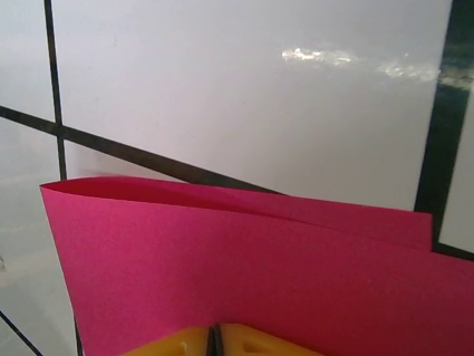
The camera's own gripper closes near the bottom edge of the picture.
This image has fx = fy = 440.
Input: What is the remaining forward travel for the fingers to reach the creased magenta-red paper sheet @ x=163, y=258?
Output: 0.4 inches
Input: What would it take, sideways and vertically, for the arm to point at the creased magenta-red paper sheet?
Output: 0.4 inches left, 0.6 inches up
